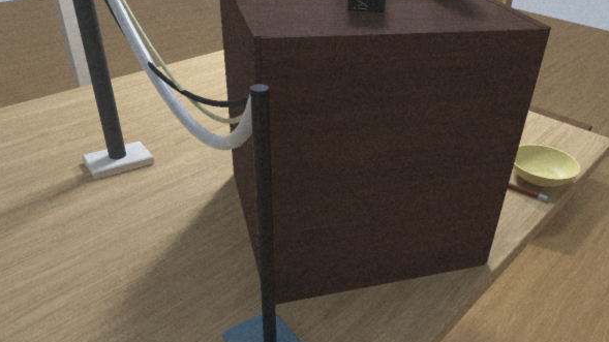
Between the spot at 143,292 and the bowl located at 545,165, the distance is sixty-nine centimetres.
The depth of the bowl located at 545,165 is eighty-nine centimetres.
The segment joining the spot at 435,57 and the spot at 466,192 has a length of eighteen centimetres.
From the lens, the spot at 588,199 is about two hundred seventeen centimetres away.
